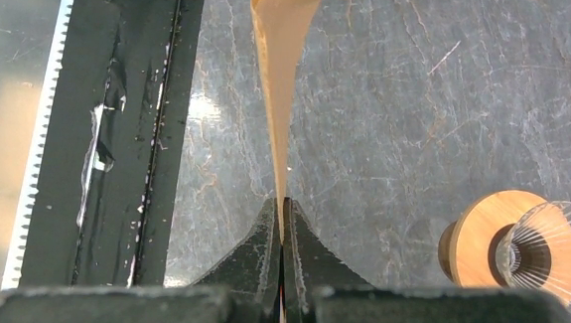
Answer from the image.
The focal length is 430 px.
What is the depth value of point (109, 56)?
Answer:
Point (109, 56) sits about 48.6 cm away.
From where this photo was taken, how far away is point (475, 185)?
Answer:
Roughly 53.2 cm.
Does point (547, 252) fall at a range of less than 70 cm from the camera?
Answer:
yes
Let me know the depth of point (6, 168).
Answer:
The depth is 45.5 cm.
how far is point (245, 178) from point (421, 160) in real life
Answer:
Straight line: 21.7 cm.
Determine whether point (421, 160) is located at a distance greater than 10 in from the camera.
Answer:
yes
